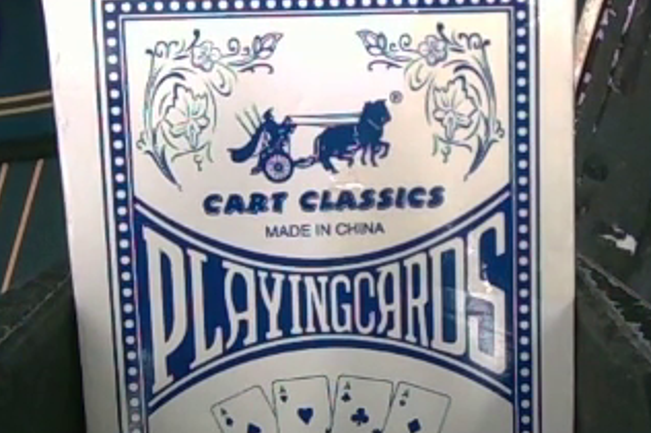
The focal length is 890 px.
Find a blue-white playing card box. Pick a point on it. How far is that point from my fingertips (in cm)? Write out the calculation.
Where the fingertips would meet: pixel (334, 254), depth: about 14.8 cm
Blue-white playing card box: pixel (316, 132), depth: about 10.9 cm
Ahead = object depth - fingertip depth = 10.9 - 14.8 = -3.9 cm
Right of the fingertips: about 0.0 cm
Down from the fingertips: about -2.1 cm
Distance = sqrt(ahead^2 + right^2 + down^2) = sqrt((-3.9)^2 + 0.0^2 + (-2.1)^2) = 4.4 cm
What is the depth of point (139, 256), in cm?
10.9
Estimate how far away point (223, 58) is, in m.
0.11
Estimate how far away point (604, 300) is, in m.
0.11
